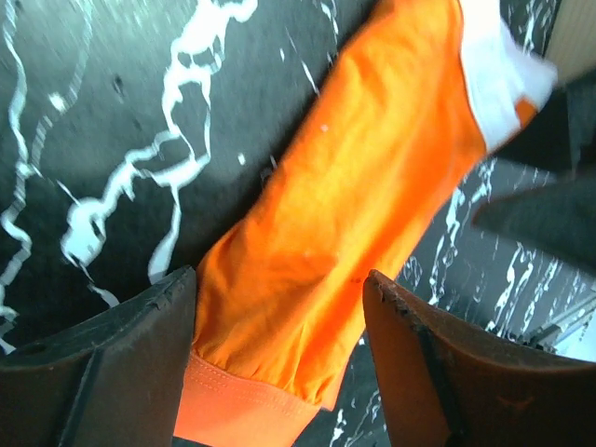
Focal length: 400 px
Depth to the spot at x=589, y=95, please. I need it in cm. 20.7 cm
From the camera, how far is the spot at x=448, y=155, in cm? 19.3 cm
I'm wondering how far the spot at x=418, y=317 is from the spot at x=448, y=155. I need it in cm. 11.9 cm
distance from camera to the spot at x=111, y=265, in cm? 12.9 cm
